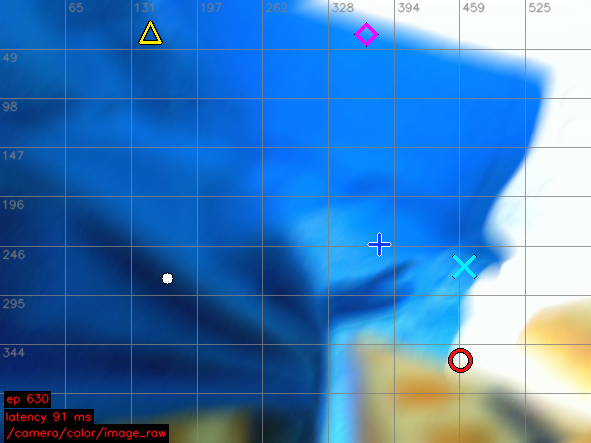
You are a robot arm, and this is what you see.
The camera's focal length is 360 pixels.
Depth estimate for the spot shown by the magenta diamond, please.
Approx. 15cm.
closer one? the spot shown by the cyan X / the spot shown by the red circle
The spot shown by the cyan X.
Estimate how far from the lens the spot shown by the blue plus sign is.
Approx. 17cm.
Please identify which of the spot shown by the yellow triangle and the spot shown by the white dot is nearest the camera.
The spot shown by the white dot.
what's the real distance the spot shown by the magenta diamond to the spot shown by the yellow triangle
Approx. 9cm.
